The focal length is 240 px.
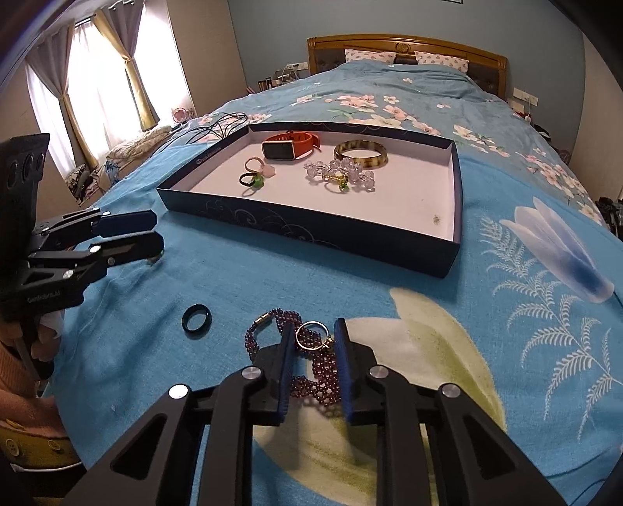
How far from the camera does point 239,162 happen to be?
0.285m

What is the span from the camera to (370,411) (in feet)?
0.213

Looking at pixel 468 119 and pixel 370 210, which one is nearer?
pixel 370 210

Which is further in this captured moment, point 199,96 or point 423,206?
point 199,96

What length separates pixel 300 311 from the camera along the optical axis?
0.139m

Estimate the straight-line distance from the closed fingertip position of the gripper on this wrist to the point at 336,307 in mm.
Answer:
21

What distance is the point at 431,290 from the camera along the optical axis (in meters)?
0.135

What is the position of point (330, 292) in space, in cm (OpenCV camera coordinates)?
(1.1, 1.4, 14.5)

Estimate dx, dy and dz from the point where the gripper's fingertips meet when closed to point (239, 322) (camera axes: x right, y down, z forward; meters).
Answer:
(-0.046, -0.004, 0.010)

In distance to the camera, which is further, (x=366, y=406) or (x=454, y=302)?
(x=454, y=302)

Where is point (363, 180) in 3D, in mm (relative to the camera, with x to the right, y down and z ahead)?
(47, -83, 207)

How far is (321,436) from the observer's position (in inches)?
3.68

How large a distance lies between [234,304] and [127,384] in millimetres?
103

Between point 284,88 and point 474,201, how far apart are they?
1.413 m

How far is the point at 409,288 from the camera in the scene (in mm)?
139

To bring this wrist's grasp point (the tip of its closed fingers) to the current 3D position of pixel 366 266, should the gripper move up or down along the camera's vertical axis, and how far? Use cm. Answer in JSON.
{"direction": "up", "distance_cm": 3.8}

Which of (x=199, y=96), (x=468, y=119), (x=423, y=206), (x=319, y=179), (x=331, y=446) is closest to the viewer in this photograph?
(x=331, y=446)

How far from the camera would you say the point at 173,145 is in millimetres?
748

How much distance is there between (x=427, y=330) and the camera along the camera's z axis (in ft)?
0.391

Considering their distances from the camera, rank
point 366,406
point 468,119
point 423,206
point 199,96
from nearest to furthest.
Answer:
1. point 366,406
2. point 423,206
3. point 468,119
4. point 199,96

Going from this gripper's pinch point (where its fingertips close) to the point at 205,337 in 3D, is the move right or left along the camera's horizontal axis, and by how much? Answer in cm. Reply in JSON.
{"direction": "left", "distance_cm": 6.9}

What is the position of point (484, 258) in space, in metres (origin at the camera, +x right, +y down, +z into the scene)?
(0.127, -0.008, 0.143)

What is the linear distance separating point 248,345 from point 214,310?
0.037 metres

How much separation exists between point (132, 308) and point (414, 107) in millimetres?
949

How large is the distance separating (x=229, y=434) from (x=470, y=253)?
17.8 centimetres

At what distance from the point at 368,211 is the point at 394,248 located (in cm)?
6.0

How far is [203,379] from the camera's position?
11.8 centimetres
